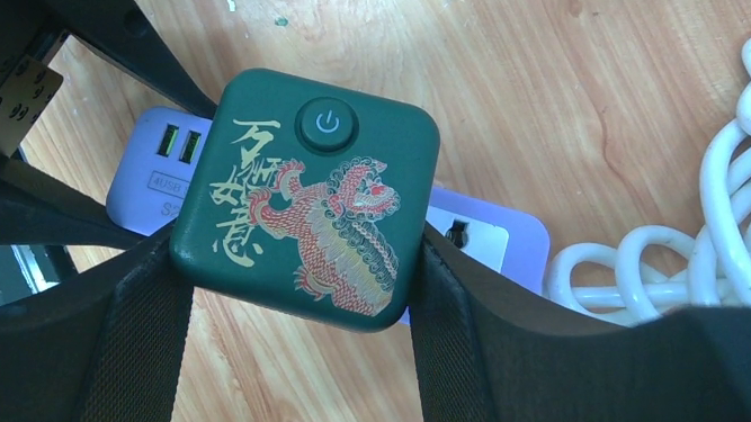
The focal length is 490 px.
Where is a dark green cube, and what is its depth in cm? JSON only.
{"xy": [300, 224], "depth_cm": 10.8}
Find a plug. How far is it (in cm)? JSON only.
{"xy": [164, 145], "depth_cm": 18.2}
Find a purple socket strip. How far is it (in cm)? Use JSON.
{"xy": [509, 240], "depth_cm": 16.0}
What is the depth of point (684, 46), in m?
0.176
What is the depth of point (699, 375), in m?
0.036
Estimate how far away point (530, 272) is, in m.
0.159
